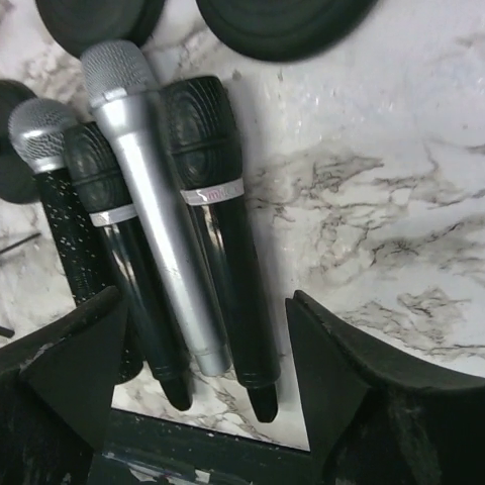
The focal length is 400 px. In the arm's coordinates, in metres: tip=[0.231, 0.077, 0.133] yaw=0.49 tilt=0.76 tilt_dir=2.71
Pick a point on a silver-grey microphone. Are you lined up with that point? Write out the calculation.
Silver-grey microphone: at (121, 85)
Where the gripper would land if it went straight down: (308, 226)
Gap right in the picture ≈ -0.102 m
Gap up in the picture ≈ 0.086 m
Picture right, in the arm's axes = (cos(yaw), sin(yaw)) = (cos(0.49), sin(0.49)) = (0.882, 0.471)
Picture up, in the arm's axes = (-sin(yaw), cos(yaw)) = (-0.471, 0.882)
Move = gap right × picture right + gap up × picture up = -0.102 × (0.882, 0.471) + 0.086 × (-0.471, 0.882) = (-0.130, 0.028) m
Target = tip + move = (0.231, 0.077) + (-0.130, 0.028) = (0.101, 0.105) m
Length of the move = √((-0.130)² + 0.028²) = 0.133 m
Lined up (within 0.02 m)? 0.133 ≥ 0.02, so no
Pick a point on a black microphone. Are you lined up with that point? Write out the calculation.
Black microphone: at (200, 128)
Where the gripper would land if it went straight down: (308, 226)
Gap right in the picture ≈ -0.050 m
Gap up in the picture ≈ 0.061 m
Picture right, in the arm's axes = (cos(yaw), sin(yaw)) = (cos(0.49), sin(0.49)) = (0.882, 0.471)
Picture up, in the arm's axes = (-sin(yaw), cos(yaw)) = (-0.471, 0.882)
Move = gap right × picture right + gap up × picture up = -0.050 × (0.882, 0.471) + 0.061 × (-0.471, 0.882) = (-0.073, 0.030) m
Target = tip + move = (0.231, 0.077) + (-0.073, 0.030) = (0.158, 0.107) m
Length of the move = √((-0.073)² + 0.030²) = 0.079 m
Lined up (within 0.02 m)? 0.079 ≥ 0.02, so no
